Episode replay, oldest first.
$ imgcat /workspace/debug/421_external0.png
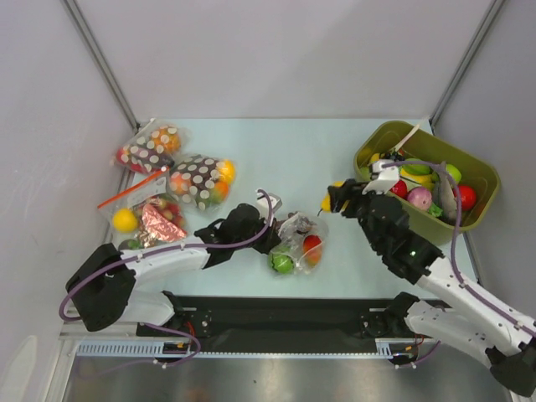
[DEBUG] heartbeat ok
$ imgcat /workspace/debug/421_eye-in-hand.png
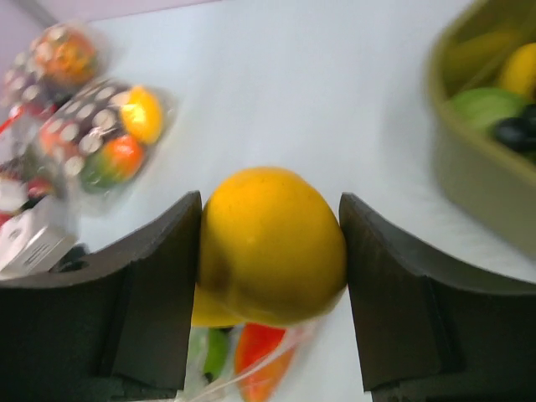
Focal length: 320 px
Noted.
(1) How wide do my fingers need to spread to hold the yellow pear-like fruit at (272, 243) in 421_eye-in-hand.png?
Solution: For the yellow pear-like fruit at (272, 243) in 421_eye-in-hand.png, the width is 2.2 inches.
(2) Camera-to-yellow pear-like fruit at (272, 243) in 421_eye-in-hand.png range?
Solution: In camera coordinates, the yellow pear-like fruit at (272, 243) in 421_eye-in-hand.png has a depth of 4.4 inches.
